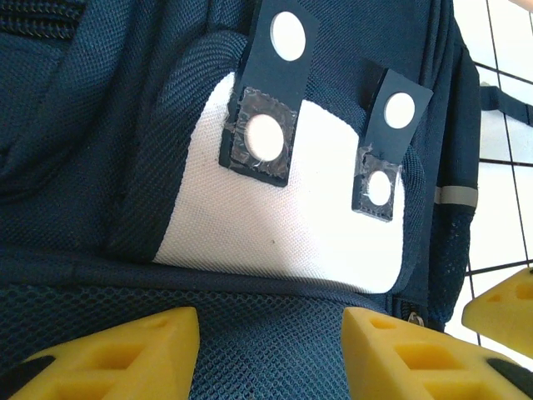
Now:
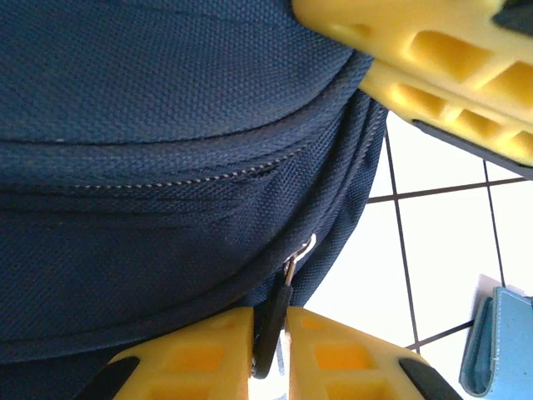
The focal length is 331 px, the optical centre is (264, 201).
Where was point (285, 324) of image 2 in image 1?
on the gripper
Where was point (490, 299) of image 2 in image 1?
out of view
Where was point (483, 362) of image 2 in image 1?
out of view
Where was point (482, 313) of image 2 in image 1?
out of view
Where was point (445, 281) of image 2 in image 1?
out of view
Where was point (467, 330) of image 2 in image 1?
out of view
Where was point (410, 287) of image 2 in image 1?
out of view
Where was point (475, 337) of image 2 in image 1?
out of view
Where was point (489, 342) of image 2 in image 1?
out of view
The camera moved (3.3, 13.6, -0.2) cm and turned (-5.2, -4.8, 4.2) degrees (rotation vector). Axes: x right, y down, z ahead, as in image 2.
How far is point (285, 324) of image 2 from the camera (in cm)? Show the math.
Match in image 1: it moves with the camera, so can't triangulate
Estimated depth ~ 8.3 cm
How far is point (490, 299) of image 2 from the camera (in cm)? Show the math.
Match in image 1: out of view, so can't triangulate
Estimated depth ~ 24.2 cm
